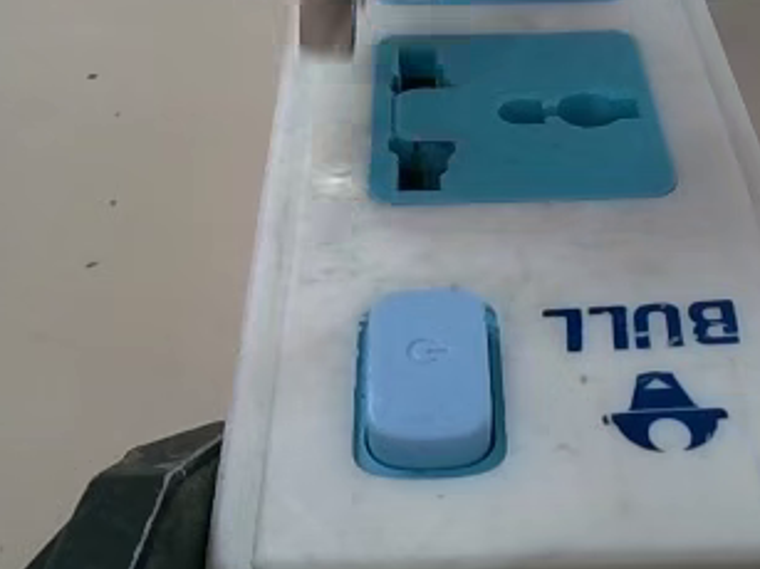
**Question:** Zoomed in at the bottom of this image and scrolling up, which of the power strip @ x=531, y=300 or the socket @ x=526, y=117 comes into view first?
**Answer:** The power strip.

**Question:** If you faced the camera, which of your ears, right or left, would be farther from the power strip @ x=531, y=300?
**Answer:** Right.

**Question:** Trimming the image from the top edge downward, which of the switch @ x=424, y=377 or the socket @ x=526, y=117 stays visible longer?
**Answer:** The switch.

